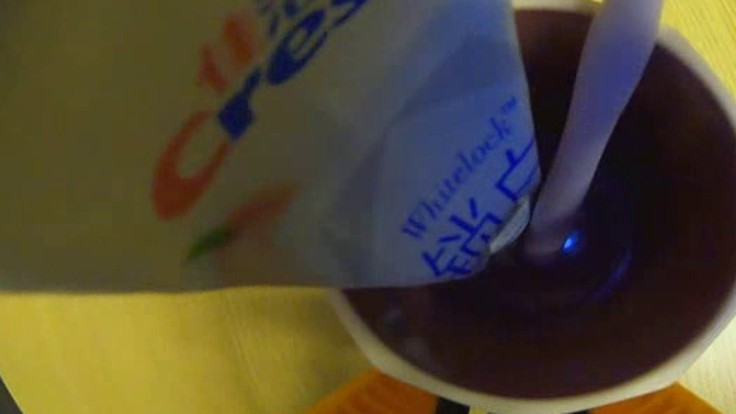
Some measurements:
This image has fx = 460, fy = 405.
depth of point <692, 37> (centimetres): 13.9
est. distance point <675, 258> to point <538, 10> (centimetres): 7.0
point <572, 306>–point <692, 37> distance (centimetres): 13.8
